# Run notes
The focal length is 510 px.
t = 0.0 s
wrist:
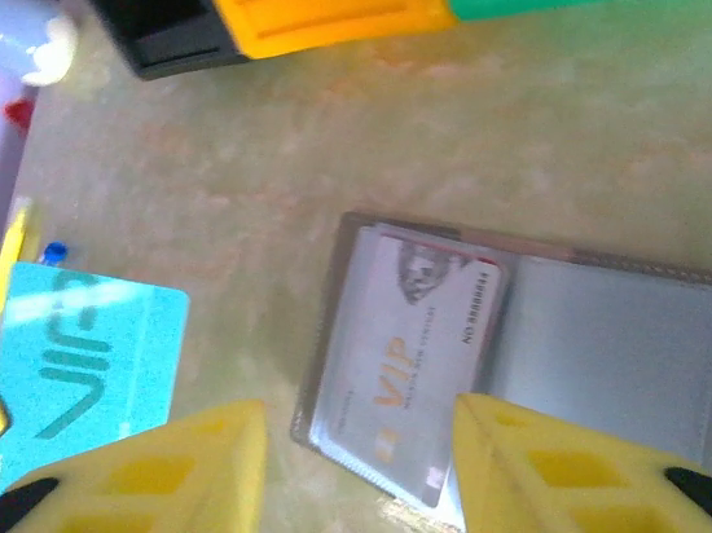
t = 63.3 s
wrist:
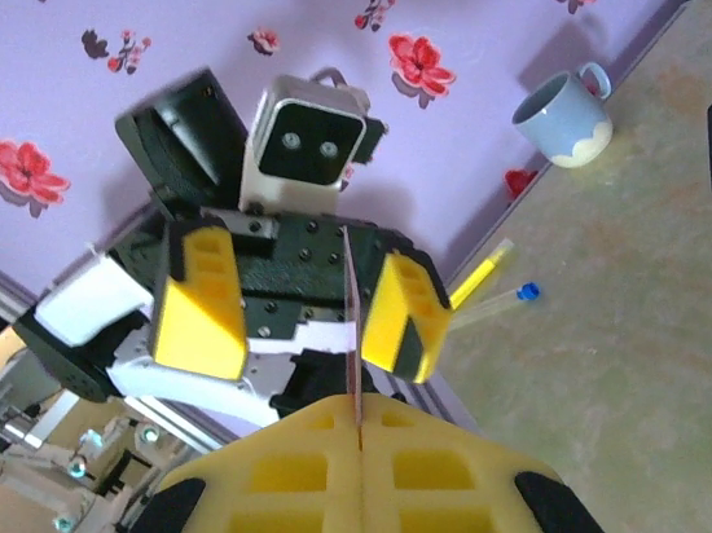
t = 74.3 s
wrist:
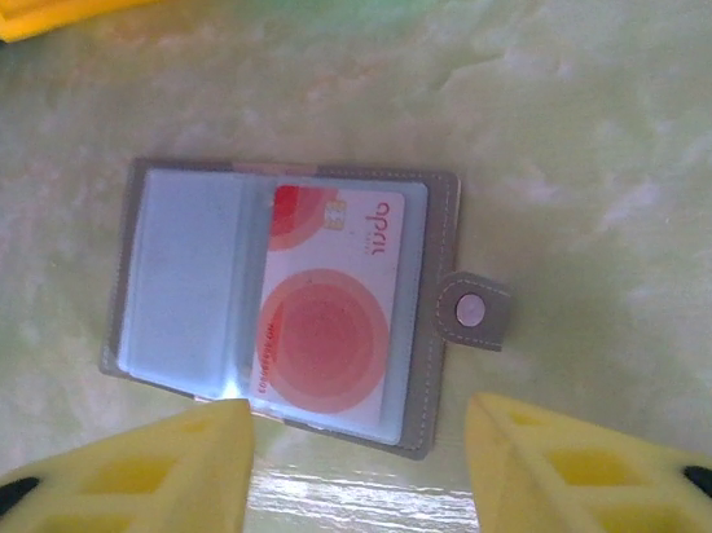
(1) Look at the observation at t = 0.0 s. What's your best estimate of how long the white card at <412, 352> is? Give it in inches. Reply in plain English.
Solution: Roughly 3.7 inches.
